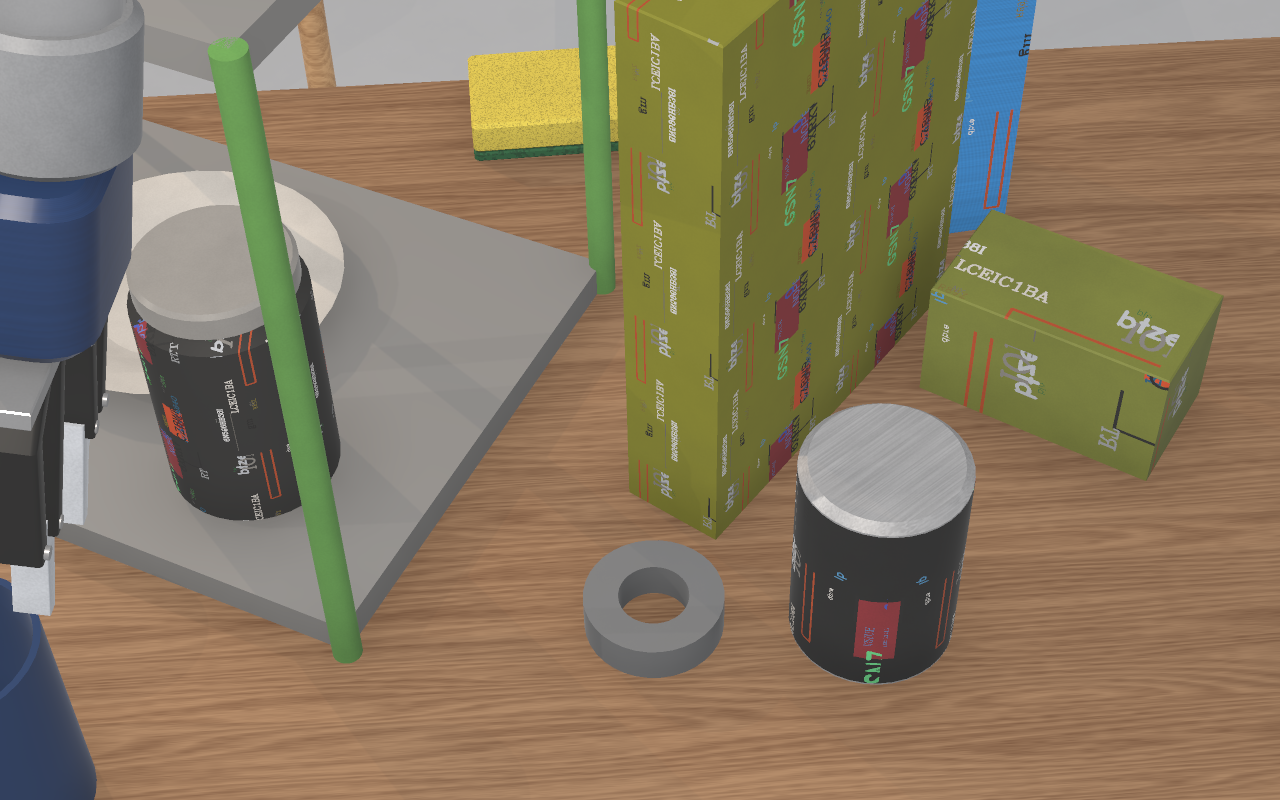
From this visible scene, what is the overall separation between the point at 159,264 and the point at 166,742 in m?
0.21

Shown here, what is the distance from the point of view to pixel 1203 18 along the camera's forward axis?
231.1 centimetres

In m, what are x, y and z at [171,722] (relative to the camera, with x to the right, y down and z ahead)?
(-0.205, 0.141, 0.912)

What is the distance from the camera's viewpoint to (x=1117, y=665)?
0.92 meters

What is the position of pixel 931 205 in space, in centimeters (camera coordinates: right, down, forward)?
(14.3, -9.5, 101.8)

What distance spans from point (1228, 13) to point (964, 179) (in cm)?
135.2

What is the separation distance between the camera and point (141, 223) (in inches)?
43.30

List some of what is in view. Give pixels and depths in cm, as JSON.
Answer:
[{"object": "sponge", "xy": [531, 104], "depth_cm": 116.3}]

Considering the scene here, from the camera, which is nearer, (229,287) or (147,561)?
(229,287)

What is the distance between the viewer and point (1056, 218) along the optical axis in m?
1.13

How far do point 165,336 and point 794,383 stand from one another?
0.29m

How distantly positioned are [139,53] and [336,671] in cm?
42.0

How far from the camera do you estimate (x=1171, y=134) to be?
1175 millimetres

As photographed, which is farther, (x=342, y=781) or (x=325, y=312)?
(x=325, y=312)

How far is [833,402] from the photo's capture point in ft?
3.37

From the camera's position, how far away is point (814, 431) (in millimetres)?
877

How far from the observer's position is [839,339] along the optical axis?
0.99 metres

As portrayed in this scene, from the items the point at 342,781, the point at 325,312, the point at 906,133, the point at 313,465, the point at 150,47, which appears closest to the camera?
the point at 150,47
